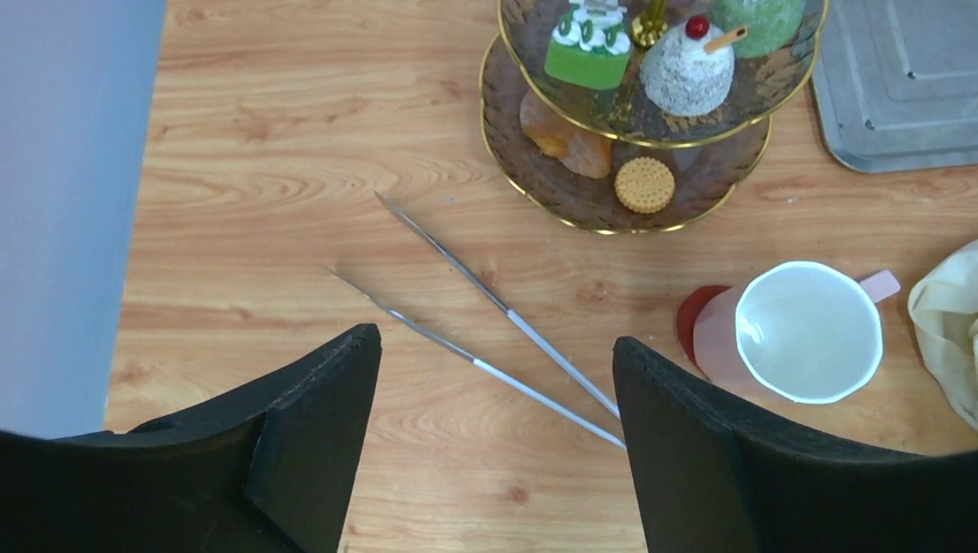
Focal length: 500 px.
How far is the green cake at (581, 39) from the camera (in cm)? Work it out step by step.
Real size ≈ 4.6 cm
Edge pixels: (554, 31), (630, 53)
Apparent size = sqrt((630 - 554)^2 + (53 - 31)^2) = 79 px
Depth = focal length * real size / apparent size = 500 * 4.6 / 79 = 29.1 cm
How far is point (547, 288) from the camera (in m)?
0.413
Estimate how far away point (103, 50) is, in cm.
44.7
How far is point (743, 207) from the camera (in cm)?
41.7
